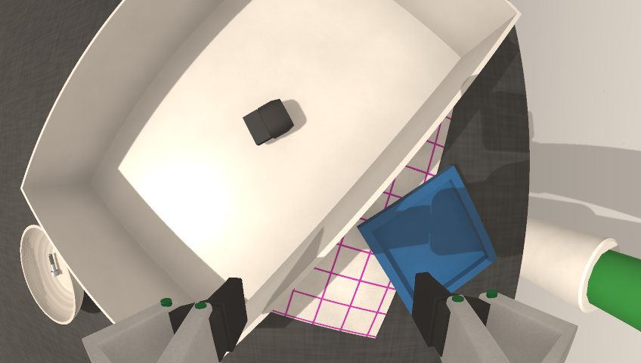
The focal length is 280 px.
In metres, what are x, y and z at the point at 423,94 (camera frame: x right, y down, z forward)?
(0.081, -0.069, 0.205)

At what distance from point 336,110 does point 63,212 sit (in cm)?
23.5

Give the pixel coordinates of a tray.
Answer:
[430,236]

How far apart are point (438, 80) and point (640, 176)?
36.9 centimetres

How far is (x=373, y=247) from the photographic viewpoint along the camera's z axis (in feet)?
0.66

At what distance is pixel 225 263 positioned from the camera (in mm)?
214

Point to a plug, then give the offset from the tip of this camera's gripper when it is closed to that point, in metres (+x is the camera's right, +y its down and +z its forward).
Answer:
(268, 122), offset (-0.040, -0.095, 0.071)

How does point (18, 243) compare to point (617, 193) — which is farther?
point (617, 193)

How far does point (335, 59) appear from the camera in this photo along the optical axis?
0.20 m

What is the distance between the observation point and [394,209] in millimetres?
199

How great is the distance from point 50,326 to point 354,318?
419 mm

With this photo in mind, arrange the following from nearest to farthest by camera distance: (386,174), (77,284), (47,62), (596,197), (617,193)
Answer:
1. (386,174)
2. (77,284)
3. (47,62)
4. (617,193)
5. (596,197)

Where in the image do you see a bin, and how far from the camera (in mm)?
(187, 158), 210 mm

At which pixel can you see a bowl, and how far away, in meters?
[42,280], 0.204 meters

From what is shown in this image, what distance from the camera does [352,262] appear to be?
0.21m

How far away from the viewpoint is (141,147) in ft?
0.69

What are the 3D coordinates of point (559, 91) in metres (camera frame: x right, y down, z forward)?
(0.460, -0.172, 0.386)

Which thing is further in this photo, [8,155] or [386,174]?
[8,155]

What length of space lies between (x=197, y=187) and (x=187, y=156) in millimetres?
26

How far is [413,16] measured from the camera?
20.2 centimetres

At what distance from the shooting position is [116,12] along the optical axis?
0.12m
